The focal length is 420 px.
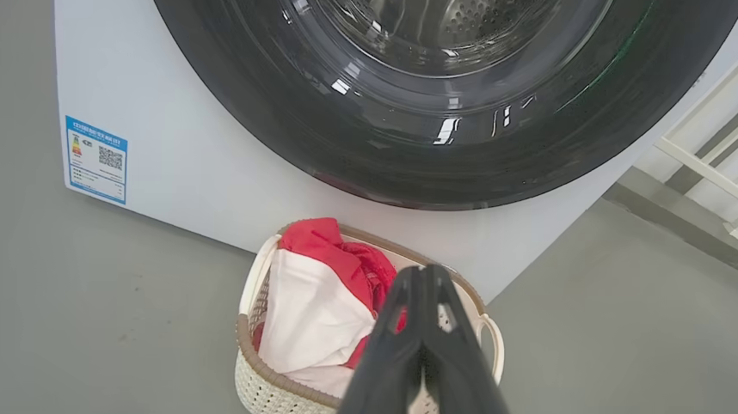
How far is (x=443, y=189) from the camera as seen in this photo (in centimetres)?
45.5

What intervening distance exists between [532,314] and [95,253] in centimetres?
73.3

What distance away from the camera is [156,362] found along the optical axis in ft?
1.510

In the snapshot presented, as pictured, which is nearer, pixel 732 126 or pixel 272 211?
pixel 272 211

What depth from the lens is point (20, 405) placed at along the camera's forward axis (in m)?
0.387

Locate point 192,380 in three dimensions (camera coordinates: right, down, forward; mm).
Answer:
(-191, 190, 463)

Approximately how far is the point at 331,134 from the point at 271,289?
0.611 ft

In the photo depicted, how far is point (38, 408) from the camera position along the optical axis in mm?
391

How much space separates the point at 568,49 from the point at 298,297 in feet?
1.230

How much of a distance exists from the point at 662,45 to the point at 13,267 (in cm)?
67.4

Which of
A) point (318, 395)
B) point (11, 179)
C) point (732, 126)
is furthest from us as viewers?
point (732, 126)

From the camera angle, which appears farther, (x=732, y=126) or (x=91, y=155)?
(x=732, y=126)

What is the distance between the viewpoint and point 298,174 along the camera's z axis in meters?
0.519

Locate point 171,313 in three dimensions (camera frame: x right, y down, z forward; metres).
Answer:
(-0.227, 0.124, 0.503)

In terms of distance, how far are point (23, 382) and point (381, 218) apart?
0.393 meters

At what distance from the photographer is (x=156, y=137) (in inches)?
20.11

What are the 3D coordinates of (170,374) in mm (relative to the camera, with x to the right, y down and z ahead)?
(-211, 181, 459)

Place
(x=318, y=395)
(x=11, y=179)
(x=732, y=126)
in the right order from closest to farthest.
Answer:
(x=318, y=395) < (x=11, y=179) < (x=732, y=126)

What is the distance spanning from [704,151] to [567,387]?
1.182 metres

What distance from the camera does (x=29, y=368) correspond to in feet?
1.343

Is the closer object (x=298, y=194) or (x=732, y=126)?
(x=298, y=194)

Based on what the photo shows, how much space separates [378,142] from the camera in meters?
0.453

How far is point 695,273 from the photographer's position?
1.338 m
